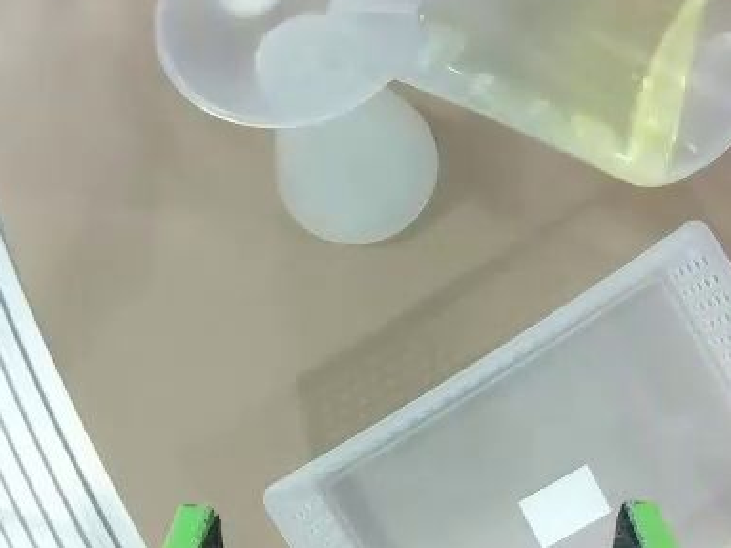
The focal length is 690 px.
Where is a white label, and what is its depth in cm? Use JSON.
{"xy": [565, 508], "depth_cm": 42.6}
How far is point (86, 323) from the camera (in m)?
0.463
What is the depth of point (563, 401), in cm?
43.0
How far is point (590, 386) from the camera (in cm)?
42.9
